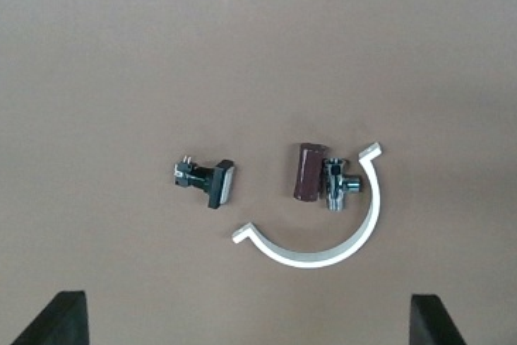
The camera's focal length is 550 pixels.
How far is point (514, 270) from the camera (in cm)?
64.3
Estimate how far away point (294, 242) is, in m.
0.648
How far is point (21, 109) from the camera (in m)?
0.632
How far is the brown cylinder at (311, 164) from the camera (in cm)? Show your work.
Actual span ≈ 6.5 cm
Opposite edges: (307, 201), (314, 144)
Span in the image = sqrt((314 - 307)^2 + (201 - 144)^2) = 57 px
Depth = focal length * actual span / span in the image = 550 * 6.5 / 57 = 62.7 cm
